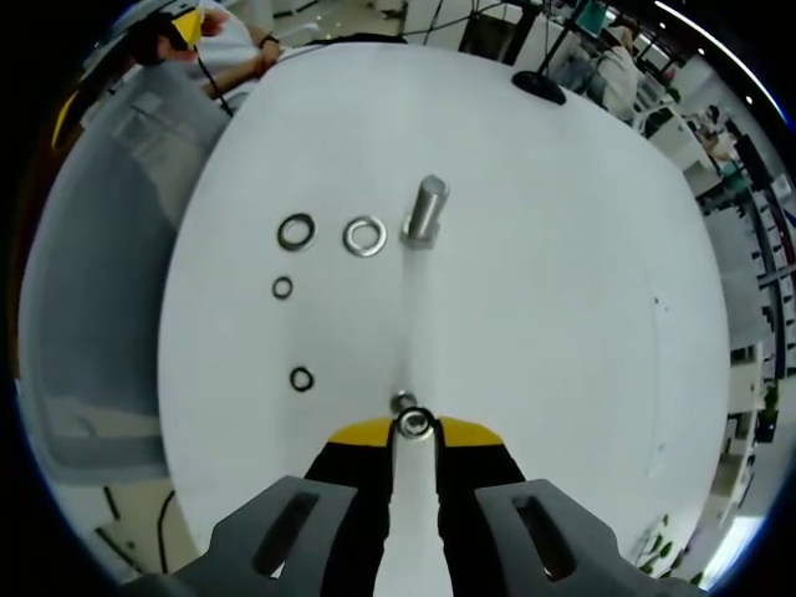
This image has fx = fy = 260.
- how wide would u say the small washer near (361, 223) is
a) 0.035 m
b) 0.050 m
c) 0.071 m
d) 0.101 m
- a
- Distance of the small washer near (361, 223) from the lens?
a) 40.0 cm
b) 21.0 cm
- b
